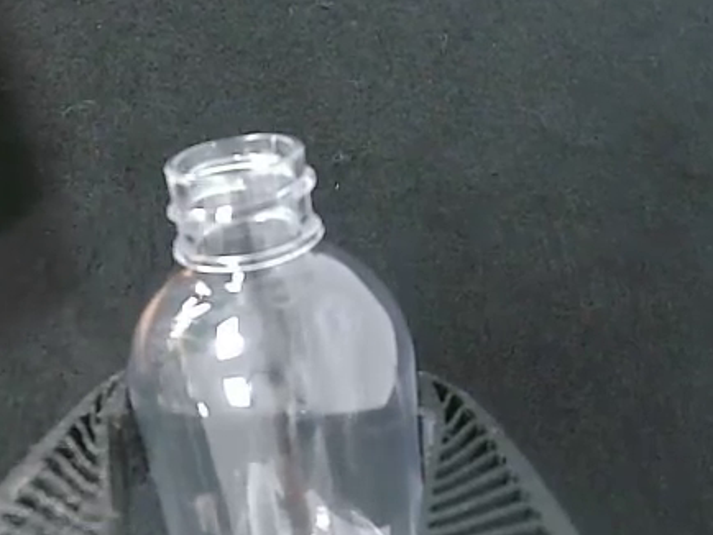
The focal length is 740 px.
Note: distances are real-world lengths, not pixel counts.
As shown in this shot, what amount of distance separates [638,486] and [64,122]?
0.225m

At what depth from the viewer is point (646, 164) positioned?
27.2cm

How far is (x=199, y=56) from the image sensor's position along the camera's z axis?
0.890 ft

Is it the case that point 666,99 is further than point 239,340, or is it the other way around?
point 666,99

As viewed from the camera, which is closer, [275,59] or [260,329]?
[260,329]

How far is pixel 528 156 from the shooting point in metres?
0.269

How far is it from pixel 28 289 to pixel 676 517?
21.6cm

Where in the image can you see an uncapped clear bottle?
(263, 320)

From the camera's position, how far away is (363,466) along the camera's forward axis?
0.123 metres

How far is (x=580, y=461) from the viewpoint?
0.774 feet

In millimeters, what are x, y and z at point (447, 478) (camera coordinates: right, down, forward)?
(13, 31, 109)

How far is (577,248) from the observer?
0.259 m

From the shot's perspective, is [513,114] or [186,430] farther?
[513,114]

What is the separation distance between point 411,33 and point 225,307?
19.1cm

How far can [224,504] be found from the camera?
0.121m

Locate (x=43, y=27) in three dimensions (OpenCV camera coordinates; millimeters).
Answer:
(-115, -89, 270)

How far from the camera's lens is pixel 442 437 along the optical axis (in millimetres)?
119
